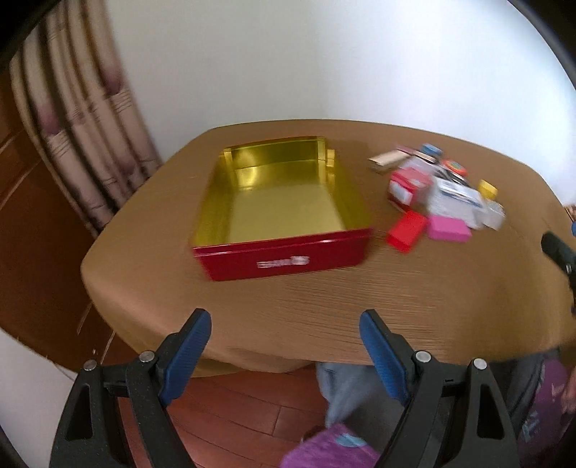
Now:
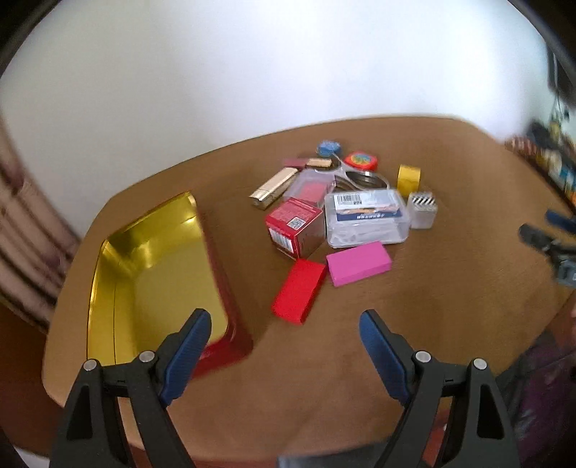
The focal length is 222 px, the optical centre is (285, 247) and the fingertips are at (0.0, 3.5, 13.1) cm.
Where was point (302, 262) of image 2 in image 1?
[412, 213]
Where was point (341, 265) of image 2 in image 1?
[440, 222]
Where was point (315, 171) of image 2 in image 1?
[421, 160]
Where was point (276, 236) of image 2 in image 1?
[396, 188]
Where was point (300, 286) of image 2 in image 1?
[410, 226]
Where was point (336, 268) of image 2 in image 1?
[436, 222]
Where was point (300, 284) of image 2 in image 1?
[410, 225]
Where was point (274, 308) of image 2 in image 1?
[390, 233]
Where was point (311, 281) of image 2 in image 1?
[418, 225]
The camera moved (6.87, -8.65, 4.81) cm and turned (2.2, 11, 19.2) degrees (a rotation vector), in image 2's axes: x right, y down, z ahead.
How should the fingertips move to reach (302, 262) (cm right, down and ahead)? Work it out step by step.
Match in image 1: (412, 213)
Lens distortion: too large to triangulate
Estimated depth ≈ 21.2 cm
Right of the camera = (x − centre x) × depth / focal length = (302 − 285) × 21.2 / 222 = 1.6 cm
Down from the camera = (y − centre y) × depth / focal length = (262 − 247) × 21.2 / 222 = 1.4 cm
From the fingertips = (right, down, depth) − fingertips = (1.6, 1.4, 21.2) − (0.0, 3.5, 13.1) = (1.6, -2.1, 8.1) cm
Between the fingers? no
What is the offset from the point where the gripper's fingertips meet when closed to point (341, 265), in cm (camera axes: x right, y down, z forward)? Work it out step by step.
Match in image 1: (440, 222)
Lens distortion: too large to triangulate
Estimated depth ≈ 20.4 cm
Right of the camera = (x − centre x) × depth / focal length = (341 − 285) × 20.4 / 222 = 5.1 cm
Down from the camera = (y − centre y) × depth / focal length = (265 − 247) × 20.4 / 222 = 1.7 cm
From the fingertips = (right, down, depth) − fingertips = (5.1, 1.7, 20.4) − (0.0, 3.5, 13.1) = (5.1, -1.8, 7.3) cm
Between the fingers? no
